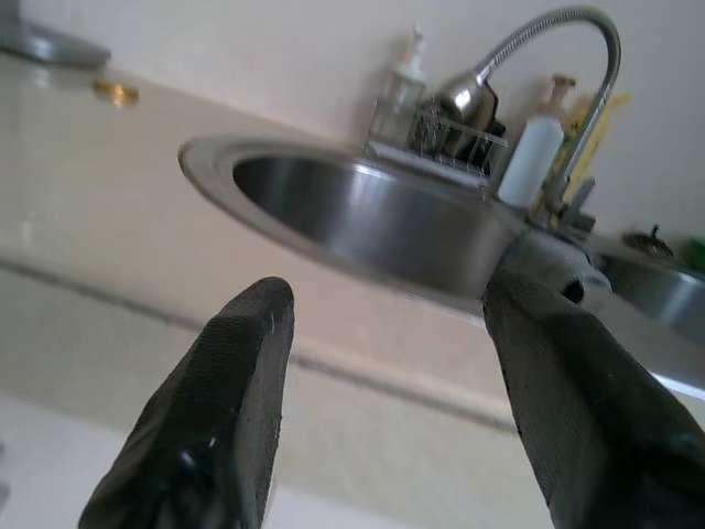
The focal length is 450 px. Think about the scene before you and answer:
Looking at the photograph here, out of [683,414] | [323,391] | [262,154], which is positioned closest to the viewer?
[683,414]

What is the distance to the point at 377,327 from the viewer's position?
0.694 feet

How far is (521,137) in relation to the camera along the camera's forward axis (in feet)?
2.089

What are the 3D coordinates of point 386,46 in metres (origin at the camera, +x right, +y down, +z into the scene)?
(0.056, -0.314, 0.657)

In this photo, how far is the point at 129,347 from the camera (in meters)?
0.192

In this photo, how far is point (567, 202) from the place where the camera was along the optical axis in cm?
59.8

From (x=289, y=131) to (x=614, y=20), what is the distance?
485mm

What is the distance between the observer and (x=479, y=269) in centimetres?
60.2

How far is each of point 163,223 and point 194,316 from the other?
8.7 centimetres

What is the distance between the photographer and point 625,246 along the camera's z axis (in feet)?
2.237

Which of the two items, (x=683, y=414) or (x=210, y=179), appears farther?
(x=210, y=179)

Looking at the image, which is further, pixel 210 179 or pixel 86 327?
pixel 210 179

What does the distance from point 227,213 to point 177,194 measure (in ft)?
0.123

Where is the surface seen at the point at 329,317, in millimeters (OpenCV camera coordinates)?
(-9, 27, 207)

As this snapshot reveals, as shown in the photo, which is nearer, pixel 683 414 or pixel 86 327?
pixel 683 414

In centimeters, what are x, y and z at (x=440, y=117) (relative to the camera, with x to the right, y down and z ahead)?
(13.0, -20.1, 63.0)

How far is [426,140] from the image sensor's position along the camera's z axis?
2.143 feet

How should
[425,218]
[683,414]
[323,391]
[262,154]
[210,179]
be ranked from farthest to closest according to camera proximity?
[425,218], [262,154], [210,179], [323,391], [683,414]

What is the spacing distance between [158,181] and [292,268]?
0.132 metres

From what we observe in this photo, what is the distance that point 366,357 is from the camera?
0.186 meters

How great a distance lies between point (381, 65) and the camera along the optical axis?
668mm

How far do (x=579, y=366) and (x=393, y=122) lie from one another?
0.640 metres

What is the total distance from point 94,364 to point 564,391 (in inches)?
7.82
